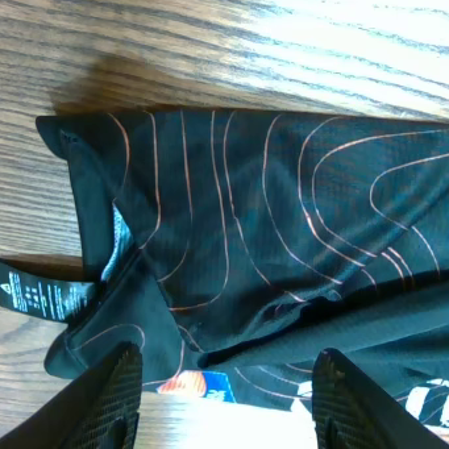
Is the black tag left or right of the gripper, and by how much? Don't use digits.

left by eight centimetres

Tell me how much farther the gripper must advance to line up with the black tag. Don't use digits.

nine centimetres

Quick one: lateral offset from the jaws to the black garment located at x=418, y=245? Don't use digits.

right by eight centimetres

Advance the TCP 10 centimetres along its approach direction: would it remain short of the black garment?

no

